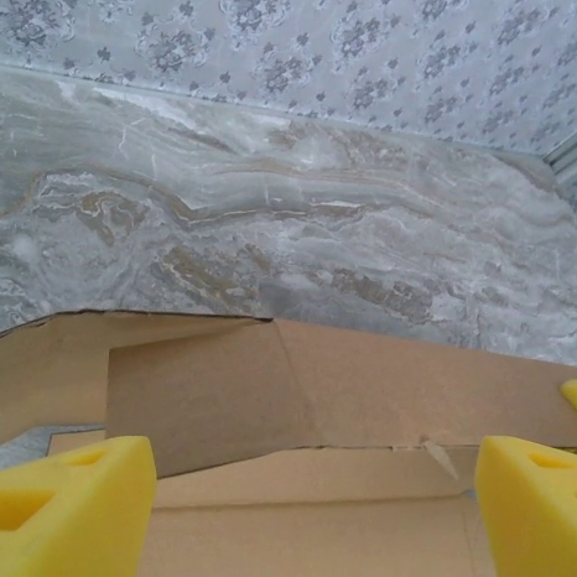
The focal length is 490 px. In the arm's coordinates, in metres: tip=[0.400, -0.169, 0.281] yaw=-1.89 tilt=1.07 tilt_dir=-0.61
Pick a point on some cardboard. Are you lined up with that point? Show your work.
Cardboard: pixel (277, 391)
Spot straight below the gripper: (117, 539)
Gap right in the image ≈ 0.005 m
Gap up in the image ≈ 0.025 m
Image right, in the arm's axes = (cos(yaw), sin(yaw)) = (cos(-1.89), sin(-1.89)) = (-0.314, -0.949)
Image up, in the arm's axes = (-sin(yaw), cos(yaw)) = (0.949, -0.314)
Move = gap right · image right + gap up · image up = 0.005 · (-0.314, -0.949) + 0.025 · (0.949, -0.314) = (0.022, -0.013) m
New position = tip + move = (0.400, -0.169) + (0.022, -0.013) = (0.422, -0.182) m
Distance to move = √(0.022² + (-0.013)²) = 0.026 m
Lined up (within 0.02 m)? 0.026 ≥ 0.02, so no
